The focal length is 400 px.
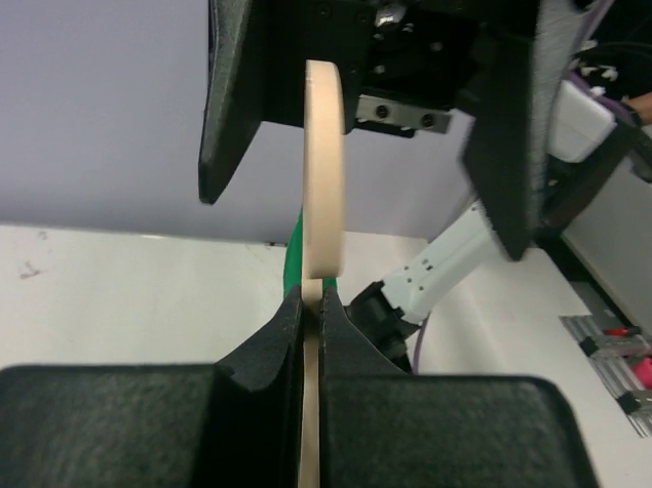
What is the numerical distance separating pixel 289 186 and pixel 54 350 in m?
0.429

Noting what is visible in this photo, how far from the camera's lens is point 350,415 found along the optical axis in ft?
0.121

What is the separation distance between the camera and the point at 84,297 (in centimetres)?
57.8

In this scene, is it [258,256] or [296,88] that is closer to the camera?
[296,88]

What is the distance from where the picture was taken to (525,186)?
0.107 m

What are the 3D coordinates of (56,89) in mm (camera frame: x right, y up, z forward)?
(-377, 216, 562)

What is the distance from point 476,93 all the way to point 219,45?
0.107m

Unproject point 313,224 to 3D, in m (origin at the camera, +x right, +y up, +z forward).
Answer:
(-0.002, 0.004, 0.079)

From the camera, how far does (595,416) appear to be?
2.126 feet

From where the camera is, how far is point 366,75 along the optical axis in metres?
0.170

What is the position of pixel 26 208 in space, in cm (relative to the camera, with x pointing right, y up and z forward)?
(-50.2, 5.9, 67.2)

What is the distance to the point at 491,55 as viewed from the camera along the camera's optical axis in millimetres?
148

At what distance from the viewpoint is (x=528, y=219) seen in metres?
0.102

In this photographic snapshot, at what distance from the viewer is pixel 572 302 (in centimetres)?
85.9

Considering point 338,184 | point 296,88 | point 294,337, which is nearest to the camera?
point 338,184

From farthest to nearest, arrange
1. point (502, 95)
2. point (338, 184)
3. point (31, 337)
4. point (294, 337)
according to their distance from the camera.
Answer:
point (31, 337) > point (502, 95) > point (294, 337) > point (338, 184)

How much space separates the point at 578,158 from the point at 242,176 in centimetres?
50.2

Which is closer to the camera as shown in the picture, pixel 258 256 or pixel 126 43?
pixel 126 43

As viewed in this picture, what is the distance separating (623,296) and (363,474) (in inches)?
100.04

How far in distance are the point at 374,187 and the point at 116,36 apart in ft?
1.527

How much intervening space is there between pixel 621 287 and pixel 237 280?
217.6 cm

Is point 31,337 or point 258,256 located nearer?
point 31,337

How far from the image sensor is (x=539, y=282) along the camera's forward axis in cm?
88.3
